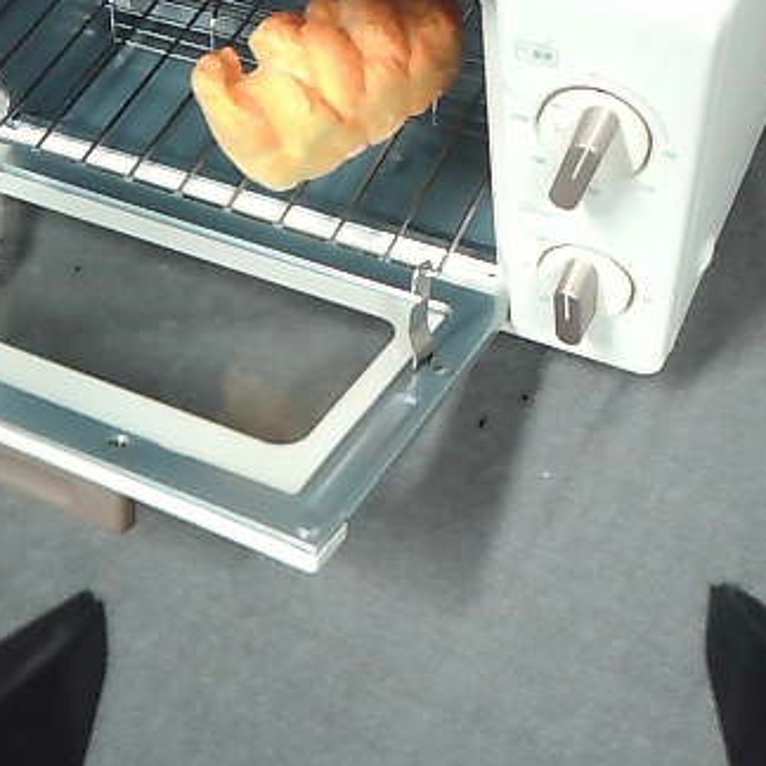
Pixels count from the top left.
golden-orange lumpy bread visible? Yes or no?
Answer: Yes
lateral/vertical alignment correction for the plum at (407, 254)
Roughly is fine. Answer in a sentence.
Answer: I'd need a view that shows the plum, and this one doesn't.
